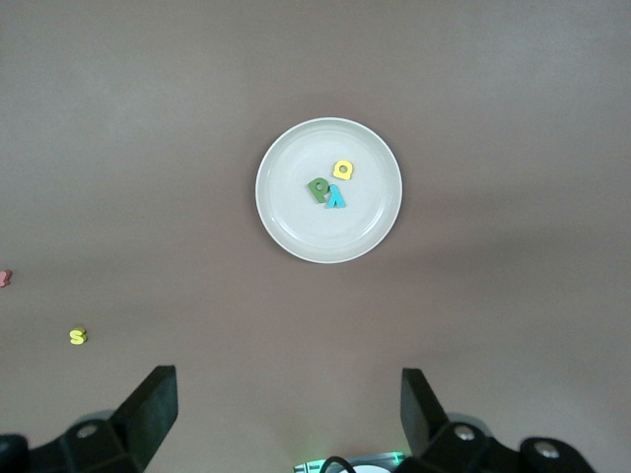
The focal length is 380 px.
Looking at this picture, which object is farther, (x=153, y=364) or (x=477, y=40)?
(x=153, y=364)

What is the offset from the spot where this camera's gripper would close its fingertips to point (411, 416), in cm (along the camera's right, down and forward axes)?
(4.3, 0.2, -3.3)

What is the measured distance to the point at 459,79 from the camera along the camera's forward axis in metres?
0.50

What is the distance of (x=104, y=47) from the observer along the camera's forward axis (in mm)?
485

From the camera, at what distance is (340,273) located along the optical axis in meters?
0.57

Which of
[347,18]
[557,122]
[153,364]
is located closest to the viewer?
[347,18]

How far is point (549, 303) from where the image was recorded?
0.59m

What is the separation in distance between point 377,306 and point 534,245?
0.830 feet

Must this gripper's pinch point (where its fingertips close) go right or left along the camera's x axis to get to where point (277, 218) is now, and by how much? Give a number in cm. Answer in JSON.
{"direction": "left", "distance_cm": 4.6}

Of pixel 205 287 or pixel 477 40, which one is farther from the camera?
pixel 205 287

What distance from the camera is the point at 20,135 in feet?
1.68

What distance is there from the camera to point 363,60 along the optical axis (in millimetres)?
496

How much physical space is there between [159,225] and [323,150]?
259 mm

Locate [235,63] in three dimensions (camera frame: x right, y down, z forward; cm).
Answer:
(-10.8, -22.7, 49.4)

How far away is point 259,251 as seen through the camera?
561 millimetres

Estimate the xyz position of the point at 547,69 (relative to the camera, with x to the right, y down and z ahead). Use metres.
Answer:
(0.306, -0.225, 0.504)

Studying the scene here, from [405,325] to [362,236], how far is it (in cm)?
16.6

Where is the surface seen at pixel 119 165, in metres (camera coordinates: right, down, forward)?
(-0.274, -0.101, 0.524)

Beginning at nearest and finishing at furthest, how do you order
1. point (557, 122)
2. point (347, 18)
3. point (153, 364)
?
point (347, 18)
point (557, 122)
point (153, 364)

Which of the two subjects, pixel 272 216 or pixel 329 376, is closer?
pixel 272 216

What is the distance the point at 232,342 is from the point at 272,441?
20.2 centimetres

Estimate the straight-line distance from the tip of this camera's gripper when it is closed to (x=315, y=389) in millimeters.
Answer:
499

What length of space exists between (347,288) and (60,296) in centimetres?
43.5

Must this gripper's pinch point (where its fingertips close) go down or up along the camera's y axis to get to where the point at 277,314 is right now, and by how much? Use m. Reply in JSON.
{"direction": "down", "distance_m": 0.059}

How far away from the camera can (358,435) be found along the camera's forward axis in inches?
25.66

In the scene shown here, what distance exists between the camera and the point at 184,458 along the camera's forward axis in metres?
0.66

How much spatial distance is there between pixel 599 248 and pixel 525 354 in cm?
20.0
